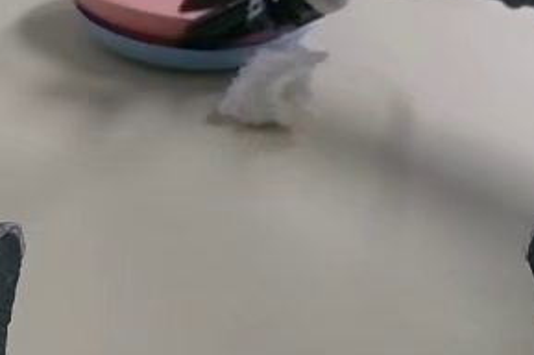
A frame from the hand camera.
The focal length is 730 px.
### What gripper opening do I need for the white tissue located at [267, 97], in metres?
0.044 m

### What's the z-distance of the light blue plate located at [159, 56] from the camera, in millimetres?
500 mm

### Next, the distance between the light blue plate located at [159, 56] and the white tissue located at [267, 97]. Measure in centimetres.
10.1 cm

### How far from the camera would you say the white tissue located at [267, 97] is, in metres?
0.434 m

